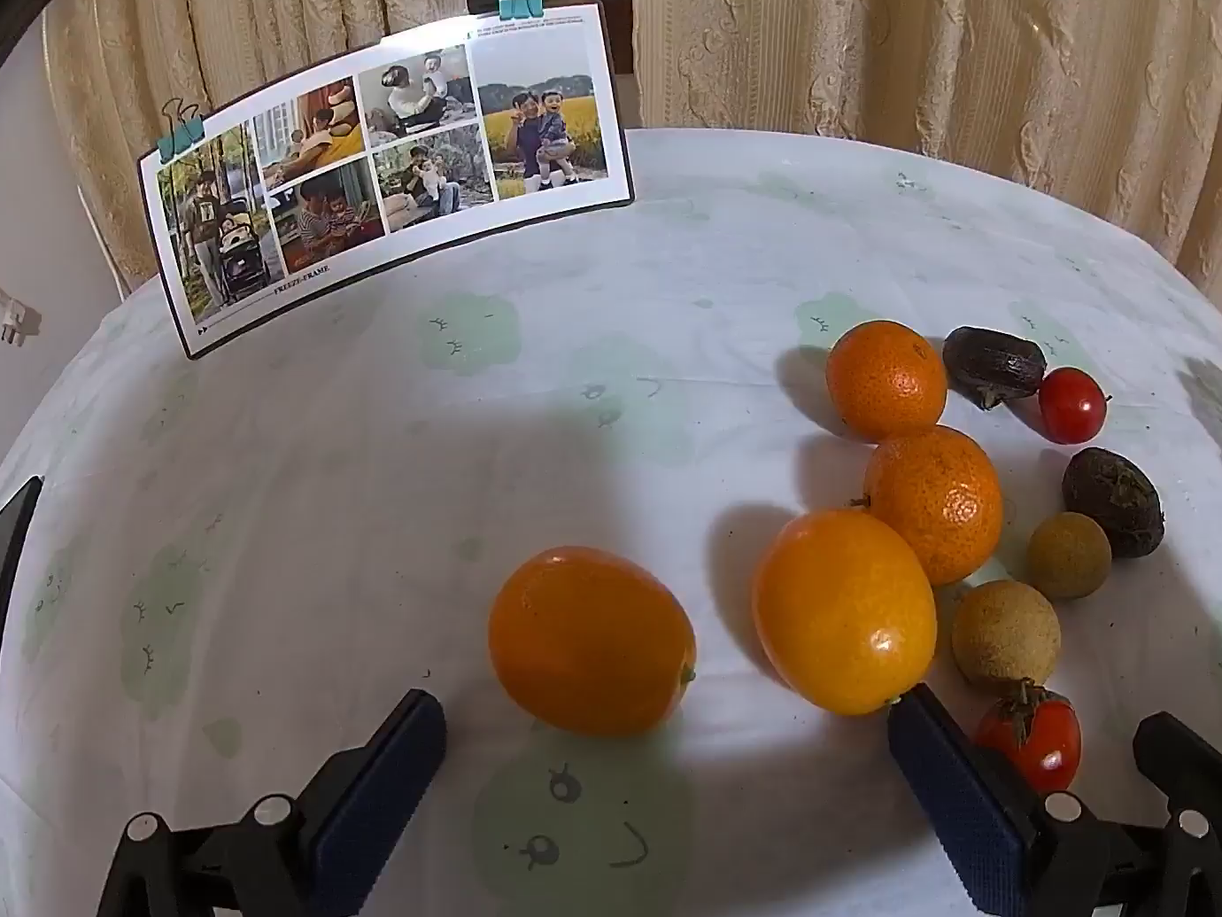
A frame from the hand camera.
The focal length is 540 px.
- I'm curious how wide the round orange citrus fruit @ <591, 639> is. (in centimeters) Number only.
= 4.0
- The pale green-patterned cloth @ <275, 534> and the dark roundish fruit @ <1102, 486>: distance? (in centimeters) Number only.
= 26.3
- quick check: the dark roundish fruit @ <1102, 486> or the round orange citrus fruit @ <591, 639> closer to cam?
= round orange citrus fruit
